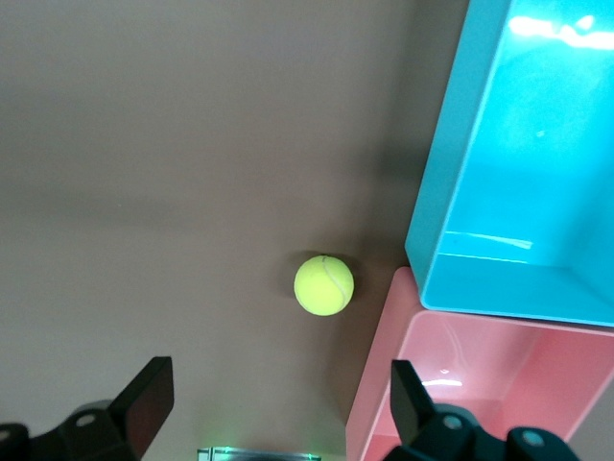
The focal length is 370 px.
Input: Is the ball's width under 10 cm?
Output: yes
Input: What is the depth value of the blue bin near (510, 237)? (in centimetres)
Output: 43.2 cm
